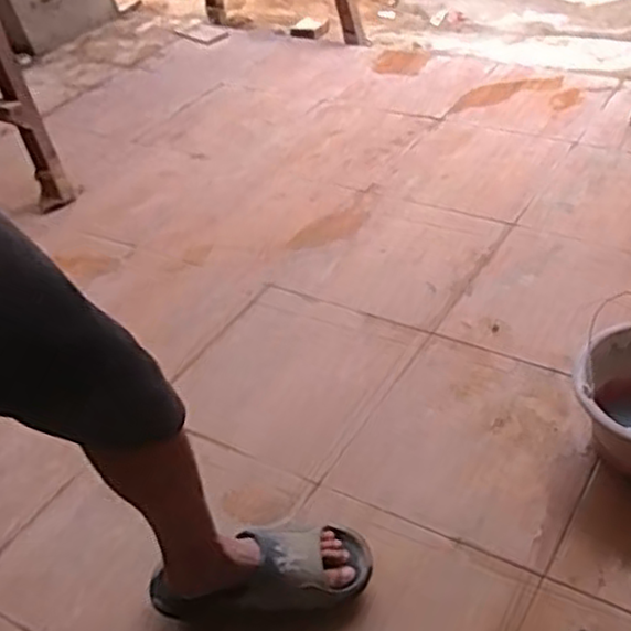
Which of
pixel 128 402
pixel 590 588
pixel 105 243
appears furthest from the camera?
pixel 105 243

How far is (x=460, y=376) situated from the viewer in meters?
1.42

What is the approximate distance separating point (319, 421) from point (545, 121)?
1.18 meters

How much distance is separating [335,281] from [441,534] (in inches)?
27.32

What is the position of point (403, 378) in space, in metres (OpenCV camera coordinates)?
(0.169, 0.121, 1.444)

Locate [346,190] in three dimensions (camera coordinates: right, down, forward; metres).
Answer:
(0.088, -0.315, 1.983)

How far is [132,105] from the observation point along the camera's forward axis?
2652mm

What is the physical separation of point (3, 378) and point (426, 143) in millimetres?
1604

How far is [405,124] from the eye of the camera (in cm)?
219.5

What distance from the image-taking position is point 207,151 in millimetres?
2299

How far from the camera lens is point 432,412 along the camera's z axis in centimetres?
136.6

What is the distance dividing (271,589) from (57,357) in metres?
0.52

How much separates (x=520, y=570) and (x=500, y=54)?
2129 mm

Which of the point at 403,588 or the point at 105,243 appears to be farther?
the point at 105,243

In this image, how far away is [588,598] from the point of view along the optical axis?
3.368 ft

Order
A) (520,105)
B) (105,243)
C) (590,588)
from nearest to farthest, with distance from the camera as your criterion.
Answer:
(590,588) < (105,243) < (520,105)

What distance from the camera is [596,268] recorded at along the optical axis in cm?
159.1

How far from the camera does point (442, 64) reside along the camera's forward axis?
8.328ft

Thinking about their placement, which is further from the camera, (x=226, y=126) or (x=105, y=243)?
(x=226, y=126)

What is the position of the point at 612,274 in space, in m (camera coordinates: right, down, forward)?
(0.635, -0.090, 1.568)

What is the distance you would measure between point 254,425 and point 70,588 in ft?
1.29

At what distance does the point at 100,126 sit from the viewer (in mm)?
2536
